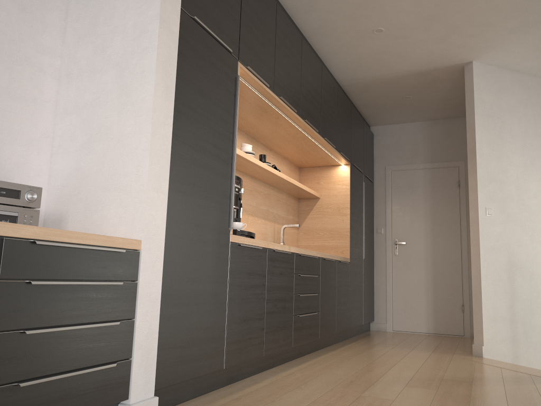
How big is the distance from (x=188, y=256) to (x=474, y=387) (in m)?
1.92

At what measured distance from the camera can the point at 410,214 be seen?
6.00m

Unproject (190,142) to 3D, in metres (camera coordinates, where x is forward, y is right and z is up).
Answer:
(2.33, -0.40, 0.30)

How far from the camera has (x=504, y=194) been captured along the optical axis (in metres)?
4.34

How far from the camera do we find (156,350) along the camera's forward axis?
202 cm

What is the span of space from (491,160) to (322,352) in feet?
7.66

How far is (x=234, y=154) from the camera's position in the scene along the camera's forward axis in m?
2.73

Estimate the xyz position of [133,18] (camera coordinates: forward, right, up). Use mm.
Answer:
(2194, -639, 865)

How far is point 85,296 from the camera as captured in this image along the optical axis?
168cm

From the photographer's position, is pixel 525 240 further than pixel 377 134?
No

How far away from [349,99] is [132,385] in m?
4.30

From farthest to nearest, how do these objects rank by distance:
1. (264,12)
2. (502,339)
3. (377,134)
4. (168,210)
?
(377,134)
(502,339)
(264,12)
(168,210)

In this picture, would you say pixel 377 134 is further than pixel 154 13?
Yes

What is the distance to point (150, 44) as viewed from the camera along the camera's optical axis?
6.97 ft

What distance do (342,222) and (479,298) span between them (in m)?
1.57

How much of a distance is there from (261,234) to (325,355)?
123 centimetres

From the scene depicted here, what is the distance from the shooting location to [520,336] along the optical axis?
418 centimetres

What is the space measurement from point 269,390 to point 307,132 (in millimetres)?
2268

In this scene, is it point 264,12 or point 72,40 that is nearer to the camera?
point 72,40

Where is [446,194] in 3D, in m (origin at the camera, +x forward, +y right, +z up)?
(5.86, 2.20, 0.10)

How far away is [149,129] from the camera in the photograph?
2.05 m

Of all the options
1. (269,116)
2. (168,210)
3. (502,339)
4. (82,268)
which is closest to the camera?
(82,268)

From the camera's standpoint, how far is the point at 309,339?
3.78 m
